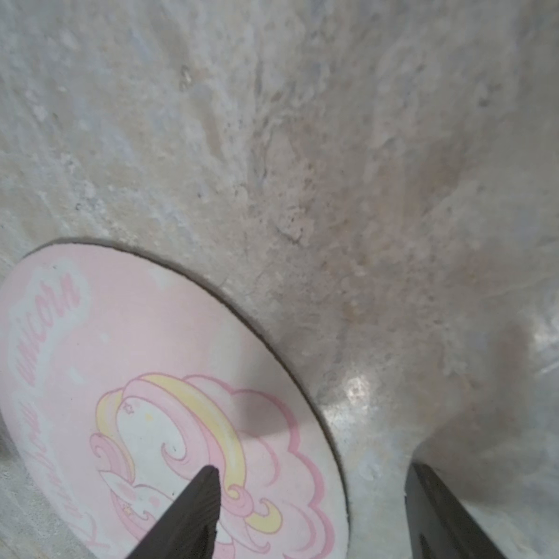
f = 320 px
**quick check: the pink coaster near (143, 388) left or right of the tool tip
(A) right
(B) left**
B

**How far should the end effector advance along its axis to be level with the pink coaster? Measure in cm. No need to be exact.**
3 centimetres

